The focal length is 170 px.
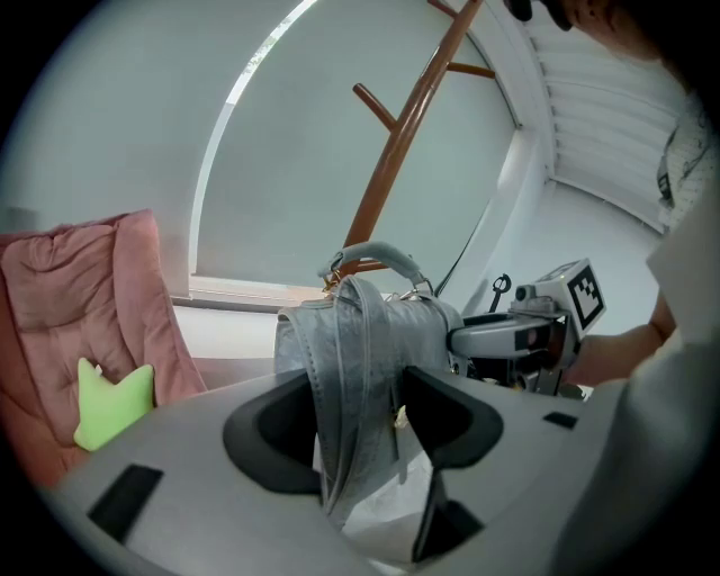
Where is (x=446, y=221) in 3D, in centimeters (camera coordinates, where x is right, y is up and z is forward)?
(58.5, 46.0, 106.7)

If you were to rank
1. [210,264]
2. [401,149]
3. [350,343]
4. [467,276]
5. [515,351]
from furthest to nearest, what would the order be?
[467,276], [210,264], [401,149], [515,351], [350,343]

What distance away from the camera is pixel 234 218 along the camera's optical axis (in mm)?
486

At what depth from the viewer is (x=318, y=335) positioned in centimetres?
7.8

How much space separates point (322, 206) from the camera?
626mm

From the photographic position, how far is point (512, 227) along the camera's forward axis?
46.94 inches

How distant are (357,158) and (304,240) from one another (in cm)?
39.7

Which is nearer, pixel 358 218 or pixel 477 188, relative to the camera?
pixel 358 218

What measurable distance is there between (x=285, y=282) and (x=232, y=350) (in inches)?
14.29

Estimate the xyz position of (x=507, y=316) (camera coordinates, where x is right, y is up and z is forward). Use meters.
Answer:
(0.187, -0.038, 0.176)

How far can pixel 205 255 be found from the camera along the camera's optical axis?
1.587 ft

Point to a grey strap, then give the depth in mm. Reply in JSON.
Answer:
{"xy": [351, 383], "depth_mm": 74}

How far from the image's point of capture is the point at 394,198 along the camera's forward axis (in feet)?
2.547

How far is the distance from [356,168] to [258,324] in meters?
0.831

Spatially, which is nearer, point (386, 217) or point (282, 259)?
point (282, 259)

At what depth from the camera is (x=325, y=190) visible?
1.964ft

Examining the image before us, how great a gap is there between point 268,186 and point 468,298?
1.612m

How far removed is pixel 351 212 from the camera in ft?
2.287
